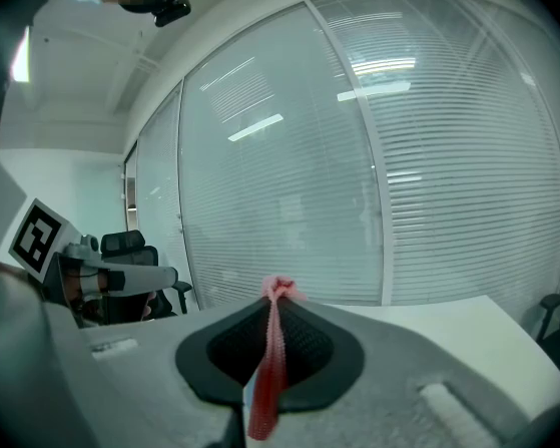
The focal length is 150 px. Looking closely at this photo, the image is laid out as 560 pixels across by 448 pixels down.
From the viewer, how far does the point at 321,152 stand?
508mm

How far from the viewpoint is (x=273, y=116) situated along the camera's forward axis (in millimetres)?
568

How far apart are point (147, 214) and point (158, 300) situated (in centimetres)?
85.1

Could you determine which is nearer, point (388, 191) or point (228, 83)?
point (388, 191)

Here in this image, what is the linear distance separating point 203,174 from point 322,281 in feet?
2.672

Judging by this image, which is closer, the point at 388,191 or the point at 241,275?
the point at 388,191

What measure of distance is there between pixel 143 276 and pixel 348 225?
0.534 m

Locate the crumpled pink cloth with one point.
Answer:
(272, 364)

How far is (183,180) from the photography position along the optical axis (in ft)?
2.877

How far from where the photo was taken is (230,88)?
2.143ft

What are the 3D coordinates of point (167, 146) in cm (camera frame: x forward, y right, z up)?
(96.8, -91.0, 62.5)

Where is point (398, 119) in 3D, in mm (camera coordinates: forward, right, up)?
(372, 402, 348)

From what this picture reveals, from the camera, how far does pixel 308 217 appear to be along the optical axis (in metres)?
0.557

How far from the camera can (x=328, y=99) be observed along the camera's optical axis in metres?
0.464

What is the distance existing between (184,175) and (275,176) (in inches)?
26.89

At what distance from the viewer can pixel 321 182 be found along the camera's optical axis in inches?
20.53

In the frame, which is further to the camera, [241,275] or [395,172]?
[241,275]

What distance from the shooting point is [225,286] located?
801 mm
